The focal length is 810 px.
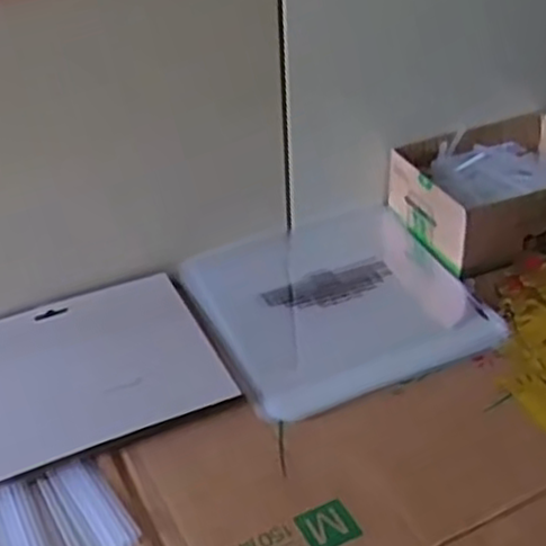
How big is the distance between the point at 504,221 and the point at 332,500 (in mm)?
301

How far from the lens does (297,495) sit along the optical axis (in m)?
0.532

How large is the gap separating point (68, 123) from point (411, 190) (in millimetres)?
299

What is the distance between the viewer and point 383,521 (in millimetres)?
509

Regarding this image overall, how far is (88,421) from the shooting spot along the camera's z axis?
23.00 inches

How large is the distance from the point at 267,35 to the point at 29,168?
22.8 centimetres

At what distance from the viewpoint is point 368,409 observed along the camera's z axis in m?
0.592

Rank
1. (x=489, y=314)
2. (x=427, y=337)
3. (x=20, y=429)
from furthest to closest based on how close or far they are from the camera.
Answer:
(x=427, y=337) > (x=489, y=314) > (x=20, y=429)

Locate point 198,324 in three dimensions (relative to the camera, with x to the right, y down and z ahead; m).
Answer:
(-0.059, 0.042, 0.664)

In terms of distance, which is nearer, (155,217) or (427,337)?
(155,217)

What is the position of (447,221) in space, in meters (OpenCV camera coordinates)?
(0.153, -0.045, 0.707)

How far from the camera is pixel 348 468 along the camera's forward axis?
1.793 ft

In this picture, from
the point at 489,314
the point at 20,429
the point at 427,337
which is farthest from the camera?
the point at 427,337

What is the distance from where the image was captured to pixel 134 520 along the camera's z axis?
0.522 meters

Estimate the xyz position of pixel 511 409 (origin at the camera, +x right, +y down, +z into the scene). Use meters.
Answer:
(0.179, 0.102, 0.588)

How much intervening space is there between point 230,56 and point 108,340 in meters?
0.248

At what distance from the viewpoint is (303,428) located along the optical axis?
1.897 ft

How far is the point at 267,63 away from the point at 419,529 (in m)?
0.391

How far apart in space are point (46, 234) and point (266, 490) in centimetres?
31.8

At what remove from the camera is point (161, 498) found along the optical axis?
1.756ft

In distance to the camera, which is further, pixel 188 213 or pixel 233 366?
pixel 188 213

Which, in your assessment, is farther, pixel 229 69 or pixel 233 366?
pixel 229 69

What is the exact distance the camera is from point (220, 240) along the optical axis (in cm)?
73.5
